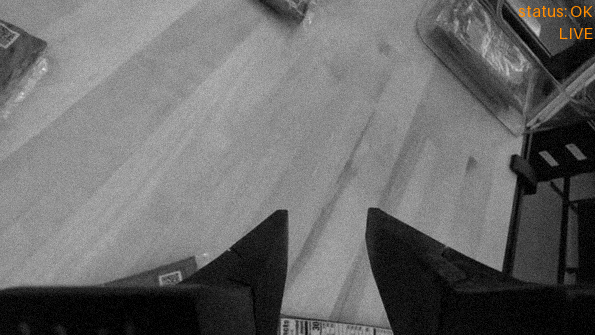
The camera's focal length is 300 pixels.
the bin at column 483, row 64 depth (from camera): 374 millimeters
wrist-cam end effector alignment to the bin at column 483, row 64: right 220 millimeters / up 53 millimeters
